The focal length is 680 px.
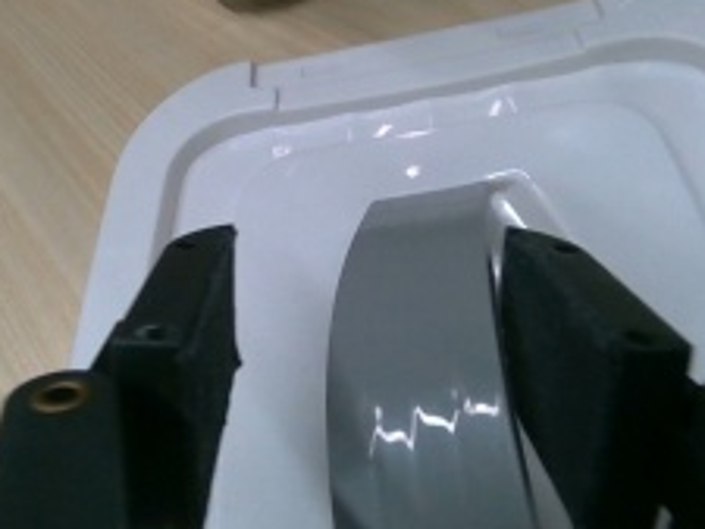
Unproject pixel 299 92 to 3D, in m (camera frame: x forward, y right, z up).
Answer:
(0.192, -0.015, 0.049)

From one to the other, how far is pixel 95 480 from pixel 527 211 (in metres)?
0.125

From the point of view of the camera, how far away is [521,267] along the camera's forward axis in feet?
0.306

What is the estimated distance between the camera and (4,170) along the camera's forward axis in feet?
0.662

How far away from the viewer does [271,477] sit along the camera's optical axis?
0.139m

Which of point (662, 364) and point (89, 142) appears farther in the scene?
point (89, 142)

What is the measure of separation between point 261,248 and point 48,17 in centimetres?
14.6

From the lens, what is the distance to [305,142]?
0.604 ft

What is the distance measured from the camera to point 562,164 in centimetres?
16.5

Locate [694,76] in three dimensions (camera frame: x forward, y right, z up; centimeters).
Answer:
(17.1, 8.4, 4.6)

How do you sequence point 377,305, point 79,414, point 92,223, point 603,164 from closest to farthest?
point 79,414
point 377,305
point 603,164
point 92,223

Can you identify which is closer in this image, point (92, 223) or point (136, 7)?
point (92, 223)

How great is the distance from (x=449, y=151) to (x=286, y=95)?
0.167 ft

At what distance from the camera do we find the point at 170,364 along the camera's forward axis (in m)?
0.071

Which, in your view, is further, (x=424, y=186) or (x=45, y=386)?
(x=424, y=186)

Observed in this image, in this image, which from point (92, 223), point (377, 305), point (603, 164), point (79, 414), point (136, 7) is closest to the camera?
point (79, 414)

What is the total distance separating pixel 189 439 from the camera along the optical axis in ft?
0.242

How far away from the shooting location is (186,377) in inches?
2.82

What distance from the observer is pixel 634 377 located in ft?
0.227

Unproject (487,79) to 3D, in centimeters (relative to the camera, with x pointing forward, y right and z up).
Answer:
(18.3, 3.6, 4.9)

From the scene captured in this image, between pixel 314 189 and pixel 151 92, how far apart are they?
0.234 ft

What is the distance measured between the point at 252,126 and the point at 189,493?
13.2cm

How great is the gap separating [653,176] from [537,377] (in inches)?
3.55
